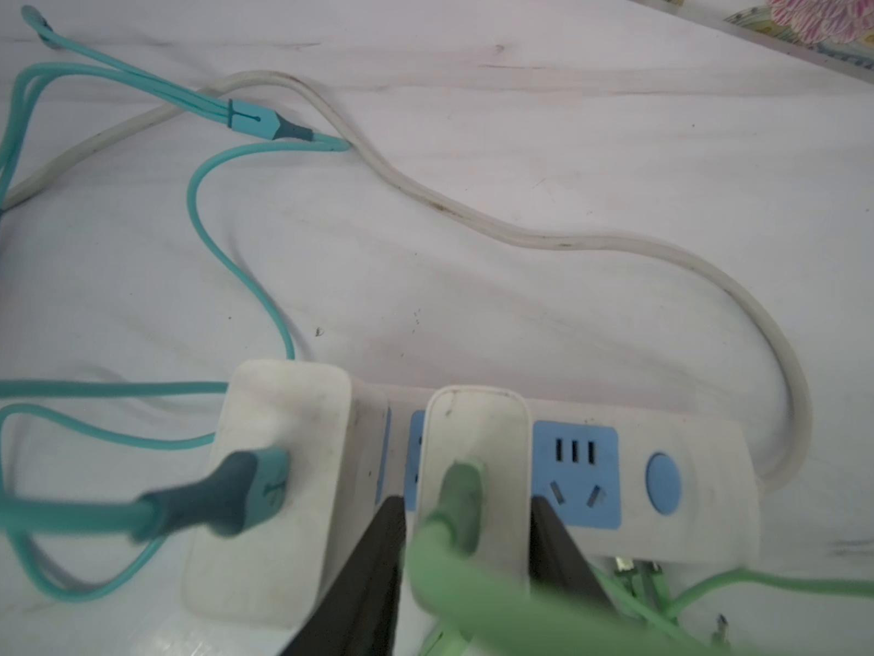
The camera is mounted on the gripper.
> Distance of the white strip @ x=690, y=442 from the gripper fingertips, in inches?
3.9
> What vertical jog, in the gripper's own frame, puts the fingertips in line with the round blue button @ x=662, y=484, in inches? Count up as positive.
-1.1
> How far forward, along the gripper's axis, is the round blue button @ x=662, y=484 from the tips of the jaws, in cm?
3.5
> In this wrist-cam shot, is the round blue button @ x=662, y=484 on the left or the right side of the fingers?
right
